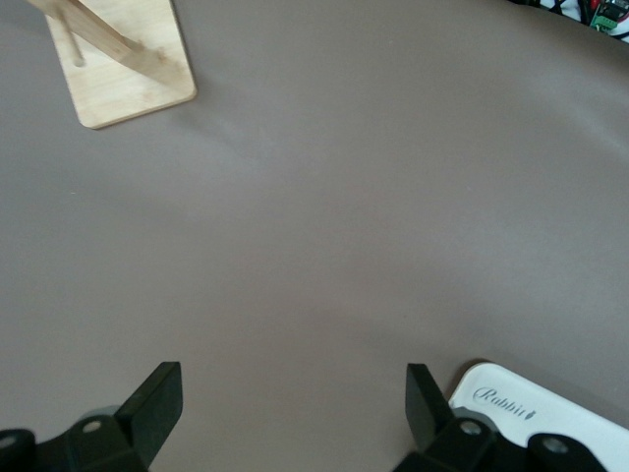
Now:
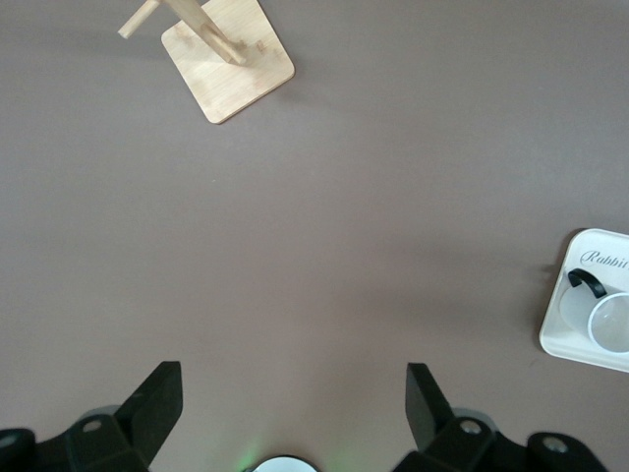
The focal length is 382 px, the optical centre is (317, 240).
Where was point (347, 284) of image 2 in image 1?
[199, 356]
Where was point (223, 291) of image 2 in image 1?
[50, 327]
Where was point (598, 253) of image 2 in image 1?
[494, 392]
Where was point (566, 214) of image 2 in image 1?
[469, 339]
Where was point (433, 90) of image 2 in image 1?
[350, 158]
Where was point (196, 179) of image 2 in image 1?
[50, 186]
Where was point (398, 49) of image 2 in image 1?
[320, 101]
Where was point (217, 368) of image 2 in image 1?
[19, 418]
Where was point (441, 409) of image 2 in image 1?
on the gripper
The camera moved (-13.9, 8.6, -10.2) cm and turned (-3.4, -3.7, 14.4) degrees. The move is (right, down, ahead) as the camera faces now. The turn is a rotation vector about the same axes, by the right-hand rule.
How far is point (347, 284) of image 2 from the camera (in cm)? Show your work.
Match in image 1: (199, 356)
Lens distortion: small
With the camera's turn undone = (199, 356) rotated by (3.4, 3.7, -14.4) degrees = (256, 352)
Shift in x = 256 - 347 = -91 px
Pixels from centre = 256 - 317 = -61 px
Depth = (focal length × move right - pixels from centre × move ahead) / shift = (382 × (-13.9) - (-61) × (-10.2)) / (-91) = (-5309.8 - 622.2) / (-91) = -5932 / (-91) = 65.2 cm
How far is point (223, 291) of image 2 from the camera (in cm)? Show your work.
Match in image 1: (50, 327)
Lens distortion: small
With the camera's turn undone = (50, 327) rotated by (3.4, 3.7, -14.4) degrees = (114, 358)
Shift in x = 114 - 223 = -109 px
Pixels from centre = 114 - 317 = -203 px
Depth = (focal length × move right - pixels from centre × move ahead) / shift = (382 × (-13.9) - (-203) × (-10.2)) / (-109) = (-5309.8 - 2070.6) / (-109) = -7380.4 / (-109) = 67.7 cm
